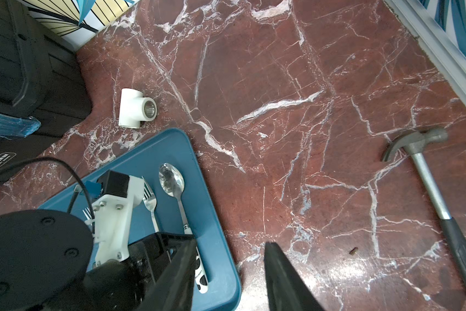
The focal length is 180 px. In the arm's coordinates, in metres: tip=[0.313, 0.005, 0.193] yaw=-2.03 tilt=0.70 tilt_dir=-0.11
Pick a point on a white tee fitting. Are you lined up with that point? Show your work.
White tee fitting: at (135, 108)
Spot straight below the gripper: (264, 209)
Error right in the picture ≈ -0.203 m
Error up in the picture ≈ 0.146 m
Picture right, in the arm's axes = (cos(yaw), sin(yaw)) = (cos(-2.03), sin(-2.03)) = (-0.443, -0.896)
Picture up, in the arm's axes = (-sin(yaw), cos(yaw)) = (0.896, -0.443)
Move = error right × picture right + error up × picture up = -0.203 × (-0.443, -0.896) + 0.146 × (0.896, -0.443) = (0.221, 0.117) m
New position = tip + move = (0.313, 0.005) + (0.221, 0.117) = (0.534, 0.122) m
Distance to move = √(0.221² + 0.117²) = 0.250 m
Lined up (within 0.02 m)? 0.250 ≥ 0.02, so no
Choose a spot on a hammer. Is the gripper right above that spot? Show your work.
Hammer: at (436, 191)
Spot straight below the gripper: (264, 209)
Error right in the picture ≈ 0.191 m
Error up in the picture ≈ 0.026 m
Picture right, in the arm's axes = (cos(yaw), sin(yaw)) = (cos(-2.03), sin(-2.03)) = (-0.443, -0.896)
Picture up, in the arm's axes = (-sin(yaw), cos(yaw)) = (0.896, -0.443)
Move = error right × picture right + error up × picture up = 0.191 × (-0.443, -0.896) + 0.026 × (0.896, -0.443) = (-0.061, -0.183) m
New position = tip + move = (0.313, 0.005) + (-0.061, -0.183) = (0.252, -0.178) m
Distance to move = √((-0.061)² + (-0.183)²) = 0.193 m
Lined up (within 0.02 m)? 0.193 ≥ 0.02, so no
